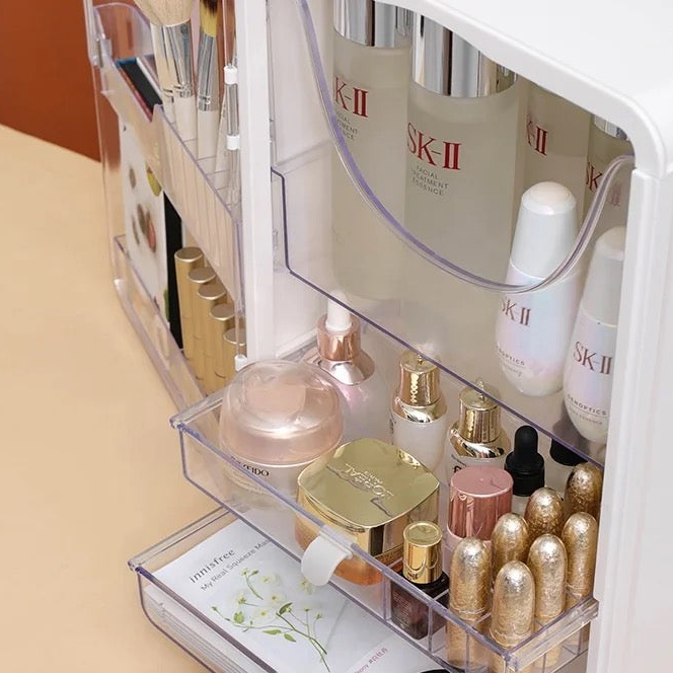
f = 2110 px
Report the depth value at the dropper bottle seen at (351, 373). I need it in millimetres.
1239 millimetres

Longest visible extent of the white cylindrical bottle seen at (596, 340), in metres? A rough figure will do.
0.10 metres

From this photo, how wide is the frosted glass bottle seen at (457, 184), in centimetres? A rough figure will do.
5 centimetres

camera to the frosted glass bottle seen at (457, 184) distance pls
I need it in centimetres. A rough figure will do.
109 centimetres

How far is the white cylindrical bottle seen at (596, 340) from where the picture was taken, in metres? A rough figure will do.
1.01 metres

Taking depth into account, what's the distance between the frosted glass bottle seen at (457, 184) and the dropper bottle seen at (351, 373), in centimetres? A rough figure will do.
19 centimetres

